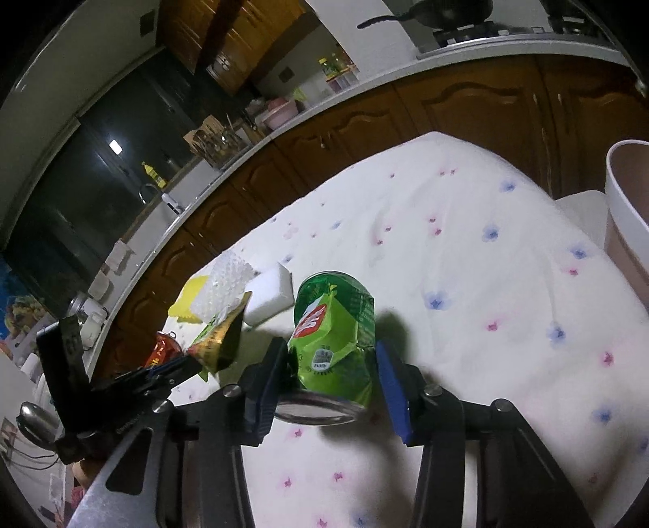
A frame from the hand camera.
(1) Where along the depth axis is the surface at x=151, y=340, counting from the camera?
Solution: The surface at x=151, y=340 appears at a camera distance of 113.6 centimetres.
(2) Where along the depth axis is the surface at x=326, y=214, counting from the camera?
Solution: The surface at x=326, y=214 appears at a camera distance of 34.0 centimetres.
(3) Where along the depth axis is the surface at x=139, y=303, counting from the camera?
Solution: The surface at x=139, y=303 appears at a camera distance of 107.8 centimetres.
(4) Where along the depth axis is the surface at x=308, y=402, counting from the camera?
Solution: The surface at x=308, y=402 appears at a camera distance of 9.8 centimetres.
(5) Where along the depth axis is the surface at x=414, y=180, counting from the camera?
Solution: The surface at x=414, y=180 appears at a camera distance of 26.3 centimetres.
(6) Where along the depth axis is the surface at x=356, y=116, counting from the camera?
Solution: The surface at x=356, y=116 appears at a camera distance of 79.2 centimetres.
(7) I'd like the distance from the camera to the surface at x=470, y=140.
Solution: The surface at x=470, y=140 has a depth from the camera of 56.1 centimetres.
